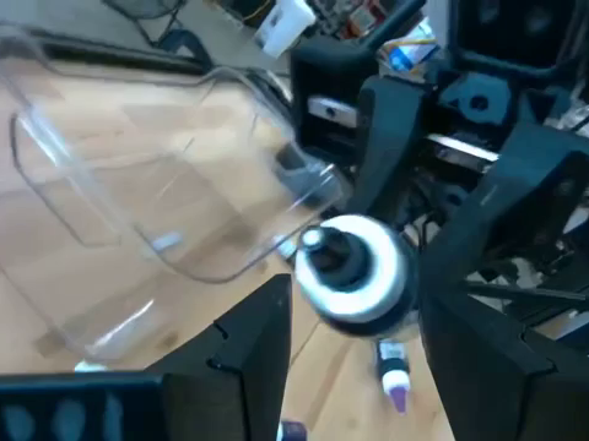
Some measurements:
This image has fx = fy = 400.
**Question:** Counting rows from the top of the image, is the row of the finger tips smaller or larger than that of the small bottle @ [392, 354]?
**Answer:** The row number is smaller for the finger tips.

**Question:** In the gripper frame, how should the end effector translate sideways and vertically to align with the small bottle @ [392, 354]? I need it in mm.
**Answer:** Move 63 mm to the right and 226 mm down.

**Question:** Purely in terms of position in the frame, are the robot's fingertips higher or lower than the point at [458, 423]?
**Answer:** In the frame, the robot's fingertips appear higher than the point at [458, 423].

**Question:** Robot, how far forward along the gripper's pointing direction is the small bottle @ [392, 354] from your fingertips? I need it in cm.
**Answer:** Looks like 26.2 cm.

